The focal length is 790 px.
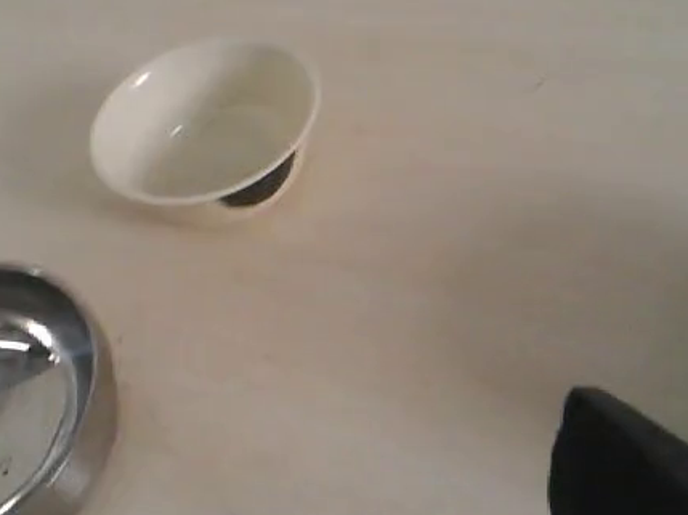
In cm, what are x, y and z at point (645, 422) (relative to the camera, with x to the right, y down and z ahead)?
(3.9, 2.2, 10.9)

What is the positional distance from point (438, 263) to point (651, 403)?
0.111 m

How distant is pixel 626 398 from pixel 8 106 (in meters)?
0.431

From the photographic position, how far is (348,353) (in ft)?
1.203

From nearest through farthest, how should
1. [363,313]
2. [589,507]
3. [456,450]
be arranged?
[589,507]
[456,450]
[363,313]

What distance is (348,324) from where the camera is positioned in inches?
14.82

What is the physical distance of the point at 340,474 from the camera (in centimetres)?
33.2

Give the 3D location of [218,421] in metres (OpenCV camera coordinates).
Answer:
(-0.057, 0.074, 0.356)

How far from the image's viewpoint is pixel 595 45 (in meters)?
0.466

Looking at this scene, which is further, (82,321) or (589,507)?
(82,321)

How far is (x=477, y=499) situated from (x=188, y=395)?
0.136m

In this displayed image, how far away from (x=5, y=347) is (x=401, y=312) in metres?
0.193

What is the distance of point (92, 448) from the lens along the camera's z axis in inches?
12.98

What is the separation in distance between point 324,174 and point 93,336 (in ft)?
0.560

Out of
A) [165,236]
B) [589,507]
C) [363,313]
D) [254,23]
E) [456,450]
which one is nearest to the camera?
[589,507]

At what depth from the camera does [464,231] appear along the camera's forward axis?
399 mm

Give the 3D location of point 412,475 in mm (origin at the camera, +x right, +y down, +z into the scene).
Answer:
(27, 88, 327)

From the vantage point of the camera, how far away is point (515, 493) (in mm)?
317

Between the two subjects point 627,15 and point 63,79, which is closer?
point 627,15

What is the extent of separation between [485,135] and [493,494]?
19.9cm

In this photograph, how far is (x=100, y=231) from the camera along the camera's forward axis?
17.43 inches

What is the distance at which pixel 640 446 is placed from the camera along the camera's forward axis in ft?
0.332
